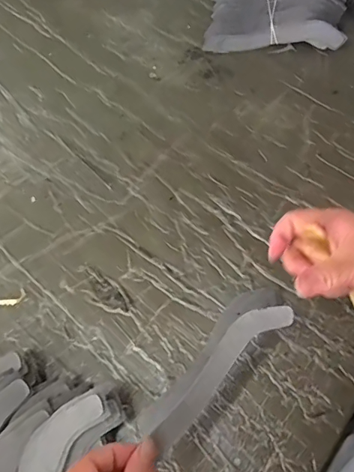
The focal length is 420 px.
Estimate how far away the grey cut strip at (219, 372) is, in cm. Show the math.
Opposite edges: (283, 305), (151, 440)
True size ≈ 14.2 cm
Size in pixels = √((283 - 151)² + (440 - 305)²) = 189 px
Depth = focal length · true size / size in pixels = 420 · 14.2 / 189 = 31.6 cm
